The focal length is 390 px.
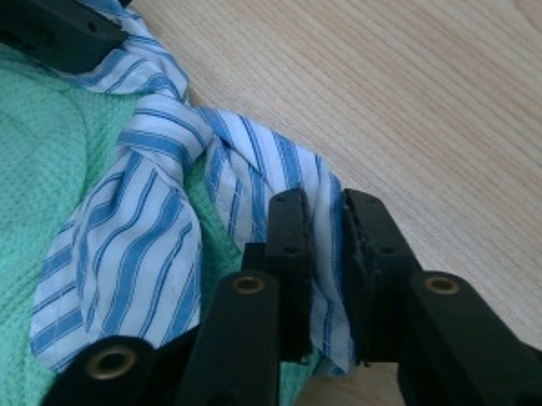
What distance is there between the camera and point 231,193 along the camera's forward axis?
0.316 feet

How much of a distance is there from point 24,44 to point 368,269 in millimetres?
112

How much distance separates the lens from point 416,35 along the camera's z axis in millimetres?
123

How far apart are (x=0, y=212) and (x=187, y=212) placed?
6.8cm

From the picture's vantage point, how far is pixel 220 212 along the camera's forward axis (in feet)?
0.318

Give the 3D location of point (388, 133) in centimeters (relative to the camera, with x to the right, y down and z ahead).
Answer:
(3.6, -2.1, 11.7)

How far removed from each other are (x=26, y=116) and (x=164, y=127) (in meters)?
0.053

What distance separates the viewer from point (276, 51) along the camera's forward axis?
12.9cm

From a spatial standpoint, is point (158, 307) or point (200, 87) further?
point (200, 87)

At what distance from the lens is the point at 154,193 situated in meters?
0.094

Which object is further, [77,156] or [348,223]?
[77,156]

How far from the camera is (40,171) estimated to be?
0.396 feet

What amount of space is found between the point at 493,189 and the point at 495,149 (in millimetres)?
12

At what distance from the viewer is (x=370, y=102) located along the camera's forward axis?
0.394ft

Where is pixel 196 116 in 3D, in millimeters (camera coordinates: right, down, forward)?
(-18, -21, 97)

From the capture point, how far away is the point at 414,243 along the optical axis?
10.8 cm

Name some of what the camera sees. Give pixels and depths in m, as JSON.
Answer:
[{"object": "knot", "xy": [196, 144], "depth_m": 0.097}]
